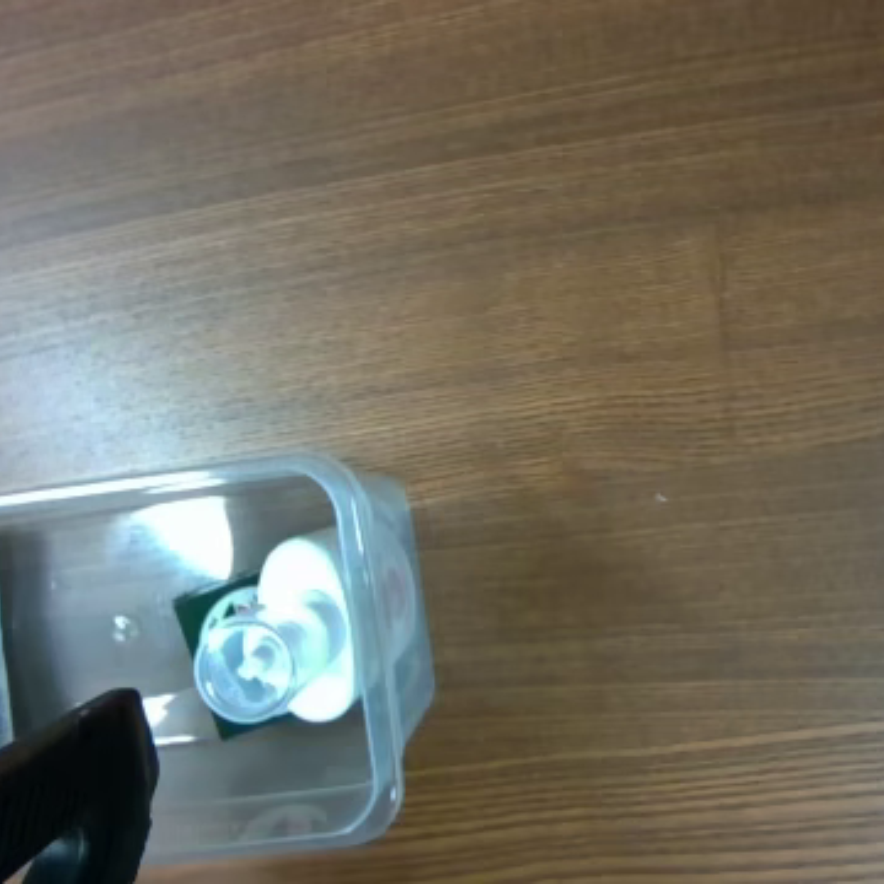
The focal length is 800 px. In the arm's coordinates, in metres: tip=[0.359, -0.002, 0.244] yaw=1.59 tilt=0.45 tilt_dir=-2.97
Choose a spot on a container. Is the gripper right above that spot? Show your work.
Container: at (116, 543)
Where the gripper would land: (603, 529)
Error right in the picture ≈ -0.230 m
Error up in the picture ≈ -0.010 m
Picture right, in the arm's axes = (cos(yaw), sin(yaw)) = (cos(1.59), sin(1.59)) = (-0.019, 1.000)
Picture up, in the arm's axes = (-sin(yaw), cos(yaw)) = (-1.000, -0.019)
Move = error right · picture right + error up · picture up = -0.230 · (-0.019, 1.000) + (-0.010) · (-1.000, -0.019) = (0.014, -0.230) m
Target = tip + move = (0.359, -0.002) + (0.014, -0.230) = (0.373, -0.232) m
Length of the move = √(0.014² + (-0.230)²) = 0.230 m
Lined up (within 0.02 m)? 0.230 ≥ 0.02, so no
